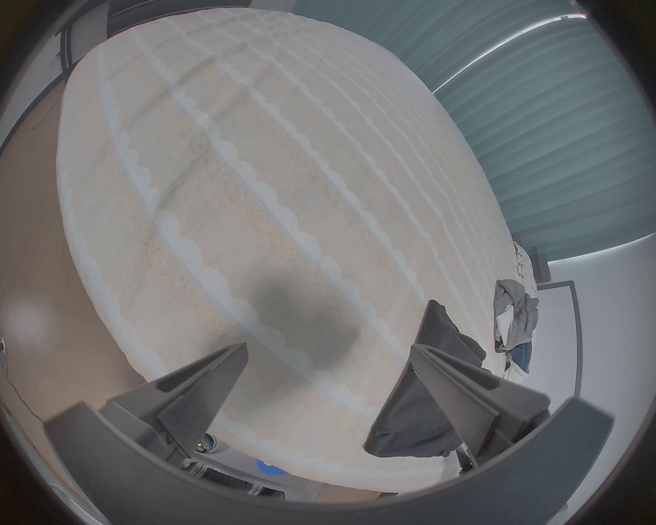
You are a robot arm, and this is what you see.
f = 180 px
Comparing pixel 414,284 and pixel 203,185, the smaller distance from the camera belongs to pixel 203,185.
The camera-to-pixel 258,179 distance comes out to 14.0 cm.
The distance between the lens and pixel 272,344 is 12.2 cm.
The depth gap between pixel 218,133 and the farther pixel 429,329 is 7.0 cm.
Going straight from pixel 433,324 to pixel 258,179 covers 25.6 cm.
